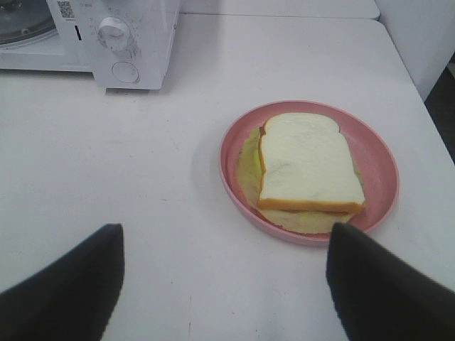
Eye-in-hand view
forward distance from the fingertips along the gripper's axis to the white microwave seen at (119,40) (centimeters):
36.1
gap fingertips the round button seen at (125,71) (centimeters):
42.6
the white microwave L/R of the fingertips:
left
gripper-frame up/down to the white microwave (centimeters):
4.9 up
finger-to-pink plate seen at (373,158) gap (centimeters):
38.1
